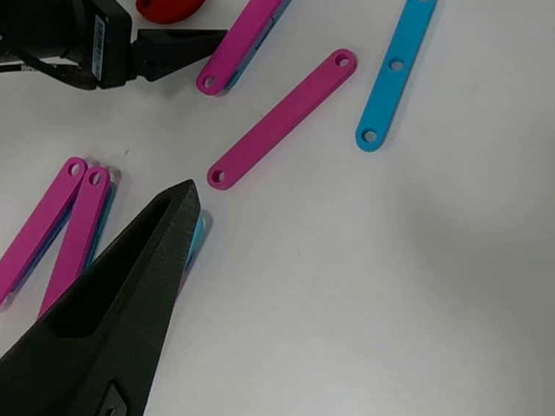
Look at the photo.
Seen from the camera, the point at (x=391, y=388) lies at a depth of 26 cm.
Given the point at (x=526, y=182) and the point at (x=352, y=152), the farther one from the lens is the point at (x=352, y=152).
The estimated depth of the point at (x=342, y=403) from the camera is 27 cm.
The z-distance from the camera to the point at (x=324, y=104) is 32 cm.
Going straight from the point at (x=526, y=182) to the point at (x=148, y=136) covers 26 cm.
